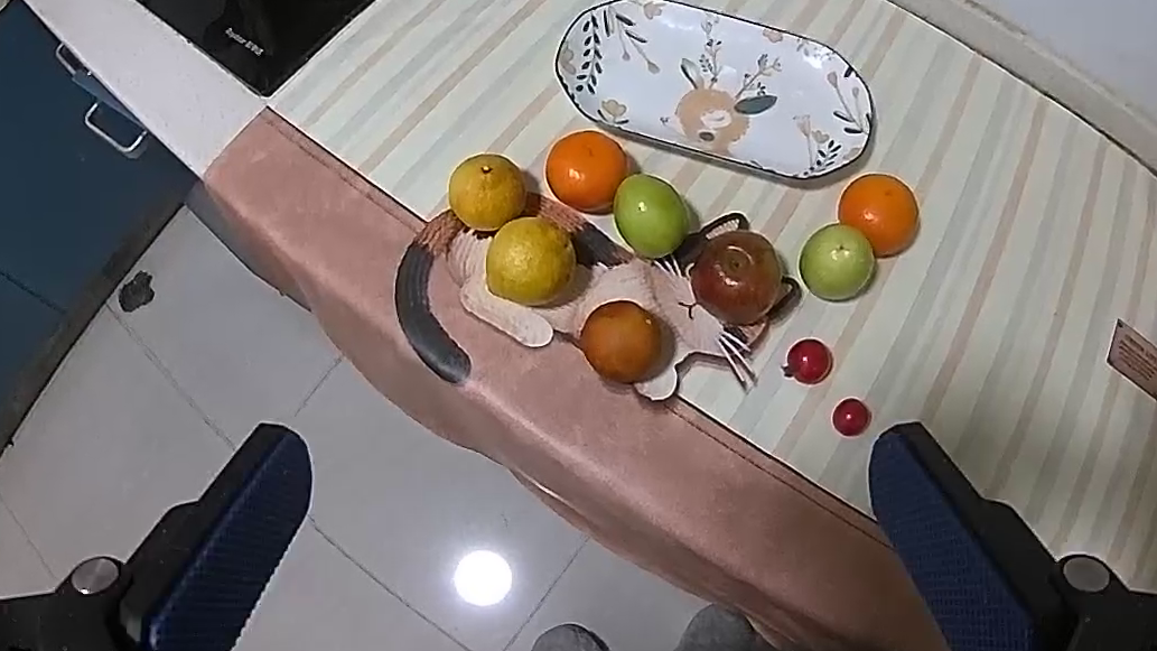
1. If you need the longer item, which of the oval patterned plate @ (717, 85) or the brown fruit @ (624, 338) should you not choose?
the brown fruit
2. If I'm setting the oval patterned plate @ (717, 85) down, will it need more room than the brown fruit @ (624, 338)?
yes
